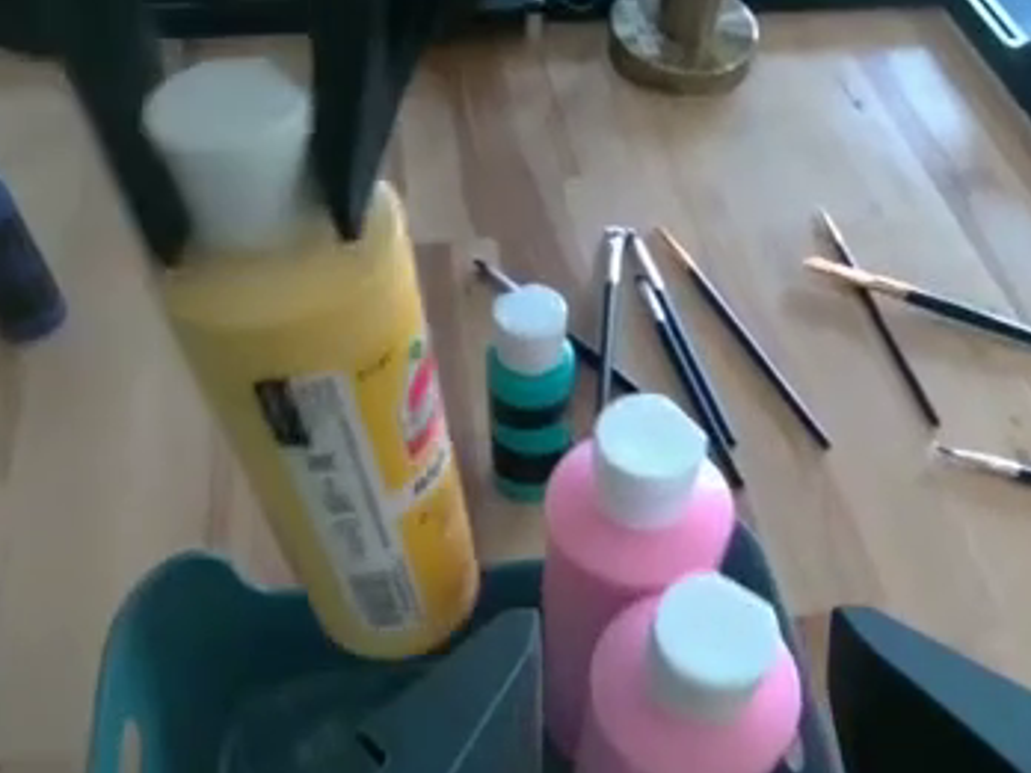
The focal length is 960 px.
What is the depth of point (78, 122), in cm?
55.5
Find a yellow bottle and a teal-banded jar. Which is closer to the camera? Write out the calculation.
Yellow bottle: pixel (291, 303), depth: about 17.1 cm
Teal-banded jar: pixel (528, 356), depth: about 34.9 cm
Comparison: 17.1 < 34.9
Answer: yellow bottle
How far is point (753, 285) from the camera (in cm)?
51.0
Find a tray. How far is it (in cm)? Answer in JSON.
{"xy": [226, 679], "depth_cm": 33.5}
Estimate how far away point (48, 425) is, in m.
0.425
